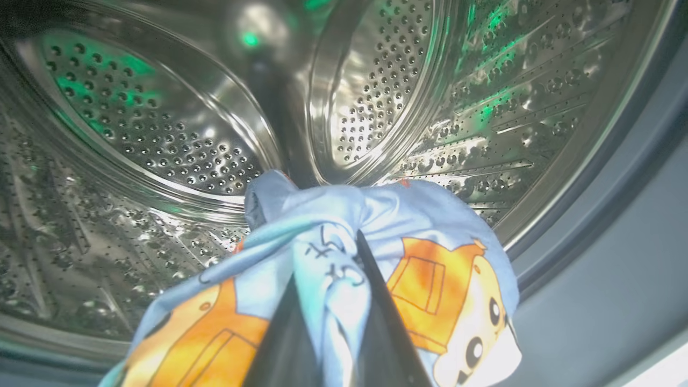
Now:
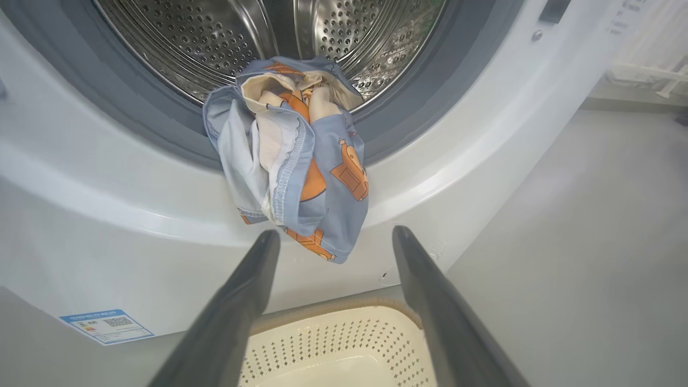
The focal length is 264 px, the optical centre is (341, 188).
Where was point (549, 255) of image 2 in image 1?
out of view
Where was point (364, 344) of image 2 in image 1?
out of view
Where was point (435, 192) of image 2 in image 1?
out of view
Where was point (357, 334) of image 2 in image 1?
out of view
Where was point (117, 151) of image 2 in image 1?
out of view
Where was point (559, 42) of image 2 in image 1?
out of view
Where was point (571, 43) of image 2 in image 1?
out of view
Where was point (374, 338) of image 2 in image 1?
out of view
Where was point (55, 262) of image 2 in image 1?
out of view
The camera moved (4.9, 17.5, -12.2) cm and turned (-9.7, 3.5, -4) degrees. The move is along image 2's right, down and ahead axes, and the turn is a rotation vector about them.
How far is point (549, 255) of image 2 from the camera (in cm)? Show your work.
In image 1: out of view, so can't triangulate
Estimated depth: about 58.1 cm
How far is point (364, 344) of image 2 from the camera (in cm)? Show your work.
In image 1: out of view, so can't triangulate
Estimated depth: about 38.8 cm
